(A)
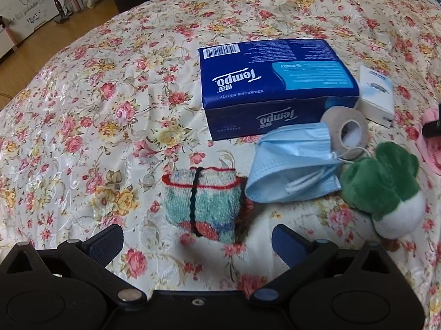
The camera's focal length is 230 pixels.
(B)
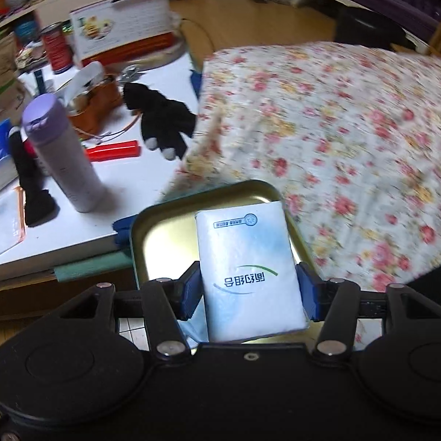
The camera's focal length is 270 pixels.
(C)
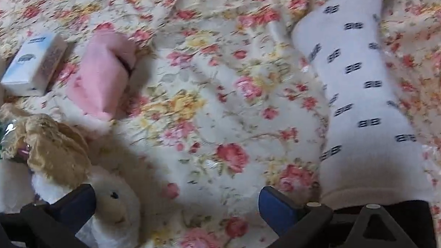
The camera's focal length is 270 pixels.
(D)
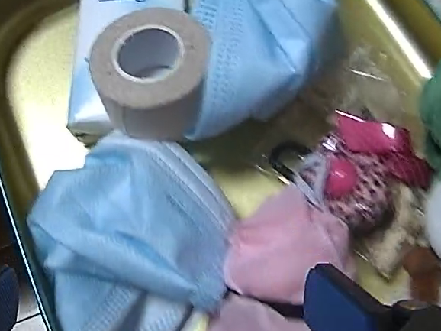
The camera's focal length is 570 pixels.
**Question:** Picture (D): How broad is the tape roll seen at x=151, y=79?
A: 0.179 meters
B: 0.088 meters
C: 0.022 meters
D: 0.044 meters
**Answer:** D

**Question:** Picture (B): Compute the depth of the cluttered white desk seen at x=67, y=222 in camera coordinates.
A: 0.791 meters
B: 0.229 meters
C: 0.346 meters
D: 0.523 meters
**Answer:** C

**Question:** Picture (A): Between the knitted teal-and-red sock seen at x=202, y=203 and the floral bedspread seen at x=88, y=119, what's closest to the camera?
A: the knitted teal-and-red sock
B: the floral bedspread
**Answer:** A

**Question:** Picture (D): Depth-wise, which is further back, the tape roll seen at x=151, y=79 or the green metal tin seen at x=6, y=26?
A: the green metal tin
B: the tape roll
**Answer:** A

